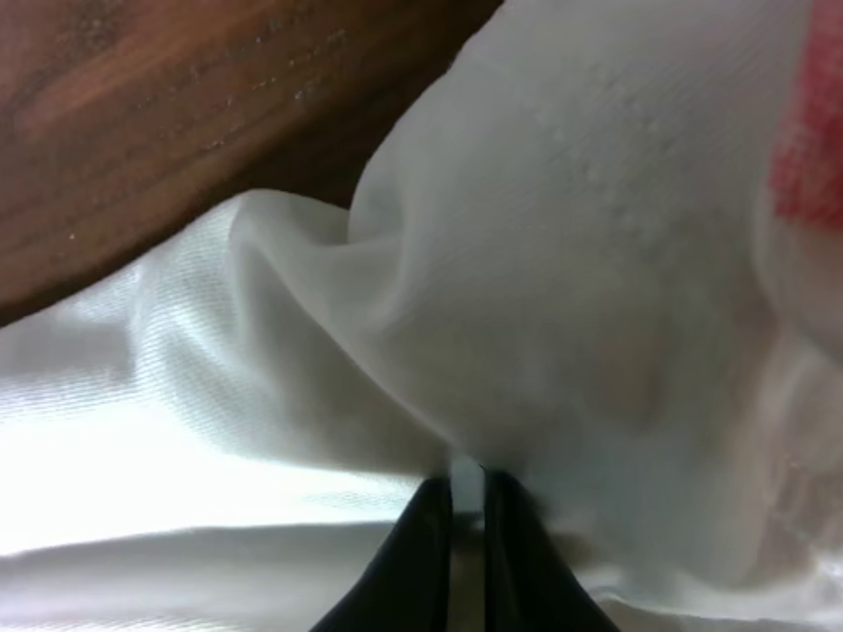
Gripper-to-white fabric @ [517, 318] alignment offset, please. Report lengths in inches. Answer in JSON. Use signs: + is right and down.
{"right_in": 0.3, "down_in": -1.4}
